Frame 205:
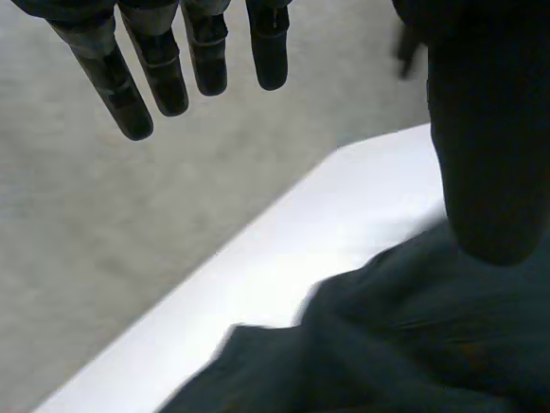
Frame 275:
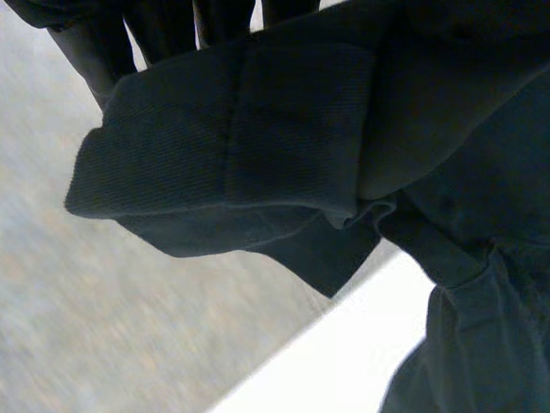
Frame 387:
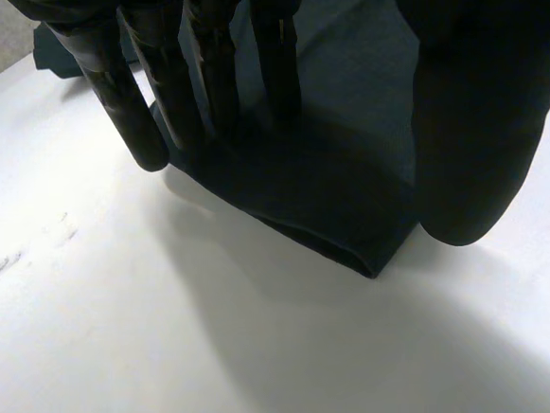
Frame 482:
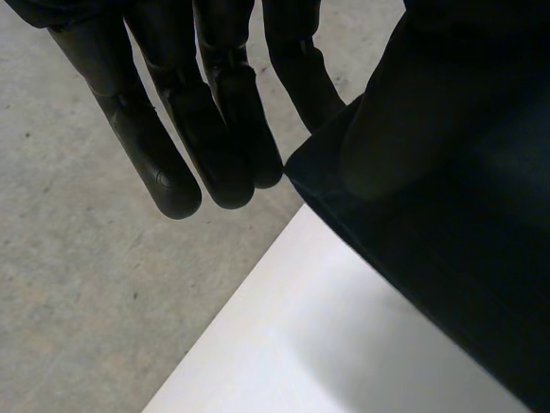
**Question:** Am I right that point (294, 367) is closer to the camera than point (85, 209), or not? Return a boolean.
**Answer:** true

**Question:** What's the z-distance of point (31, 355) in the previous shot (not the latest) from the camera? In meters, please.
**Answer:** 0.214 m

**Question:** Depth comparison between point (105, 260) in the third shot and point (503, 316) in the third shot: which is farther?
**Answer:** point (105, 260) in the third shot

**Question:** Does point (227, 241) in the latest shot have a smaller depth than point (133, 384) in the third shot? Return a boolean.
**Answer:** false

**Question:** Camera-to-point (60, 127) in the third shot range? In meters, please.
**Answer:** 0.359 m

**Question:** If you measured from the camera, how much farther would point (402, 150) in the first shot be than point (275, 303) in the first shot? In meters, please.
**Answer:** 0.248 m

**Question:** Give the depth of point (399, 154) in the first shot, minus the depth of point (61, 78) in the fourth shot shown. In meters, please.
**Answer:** 0.240 m

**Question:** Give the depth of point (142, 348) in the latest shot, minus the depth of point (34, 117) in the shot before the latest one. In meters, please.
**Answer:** 0.076 m

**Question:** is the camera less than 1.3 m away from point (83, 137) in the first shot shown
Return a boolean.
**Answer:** true

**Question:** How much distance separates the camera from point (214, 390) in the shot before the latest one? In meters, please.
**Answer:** 0.178 m

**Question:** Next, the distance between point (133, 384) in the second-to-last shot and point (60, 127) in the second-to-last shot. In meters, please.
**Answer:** 0.274 m

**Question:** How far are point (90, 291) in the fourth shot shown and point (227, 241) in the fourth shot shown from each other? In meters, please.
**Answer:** 0.180 m

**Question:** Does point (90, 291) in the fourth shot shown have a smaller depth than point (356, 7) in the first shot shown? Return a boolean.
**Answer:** true

